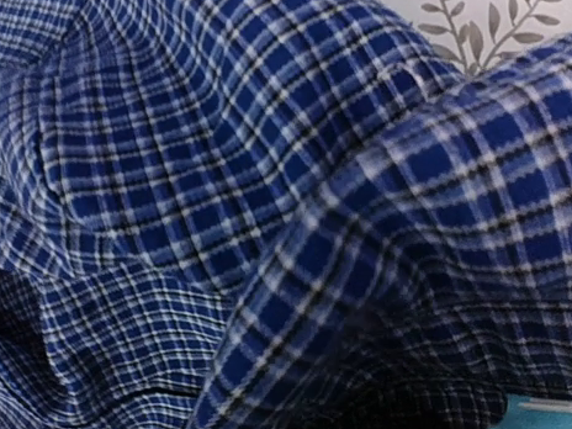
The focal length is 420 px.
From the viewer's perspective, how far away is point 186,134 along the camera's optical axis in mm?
95

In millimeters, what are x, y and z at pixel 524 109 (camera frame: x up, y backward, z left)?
(18, -60, -39)

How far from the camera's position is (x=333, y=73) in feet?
0.26

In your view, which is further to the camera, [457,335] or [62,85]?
[62,85]

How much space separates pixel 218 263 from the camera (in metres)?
0.09

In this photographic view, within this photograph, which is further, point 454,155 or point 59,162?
point 59,162

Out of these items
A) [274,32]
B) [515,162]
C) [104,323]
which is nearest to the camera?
[515,162]

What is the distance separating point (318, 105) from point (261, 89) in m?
0.01

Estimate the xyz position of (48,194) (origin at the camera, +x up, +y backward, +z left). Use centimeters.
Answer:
(0.5, -8.8, 5.6)

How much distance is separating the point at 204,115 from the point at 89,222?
0.118 ft

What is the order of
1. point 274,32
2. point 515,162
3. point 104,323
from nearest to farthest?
point 515,162, point 274,32, point 104,323

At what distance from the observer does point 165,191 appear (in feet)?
0.30

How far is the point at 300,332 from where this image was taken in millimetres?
65

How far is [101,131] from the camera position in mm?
93

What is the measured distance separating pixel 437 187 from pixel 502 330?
0.108ft

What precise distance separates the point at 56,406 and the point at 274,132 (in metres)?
0.12

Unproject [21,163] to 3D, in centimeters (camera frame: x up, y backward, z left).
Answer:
(1.3, -9.0, 6.6)

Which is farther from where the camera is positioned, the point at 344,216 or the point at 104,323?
the point at 104,323

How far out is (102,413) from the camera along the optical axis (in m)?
0.12

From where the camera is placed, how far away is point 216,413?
6.5 centimetres

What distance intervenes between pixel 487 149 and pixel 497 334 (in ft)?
0.12

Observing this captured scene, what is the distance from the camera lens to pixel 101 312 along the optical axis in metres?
0.11

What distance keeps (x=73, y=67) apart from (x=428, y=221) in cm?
9.9
